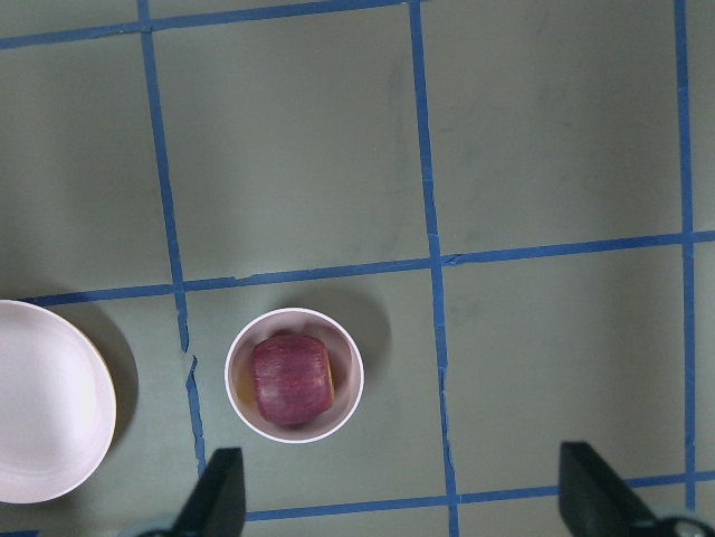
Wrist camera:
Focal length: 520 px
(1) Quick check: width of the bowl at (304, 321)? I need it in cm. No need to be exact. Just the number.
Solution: 12
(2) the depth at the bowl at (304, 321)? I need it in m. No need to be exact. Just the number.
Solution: 0.47
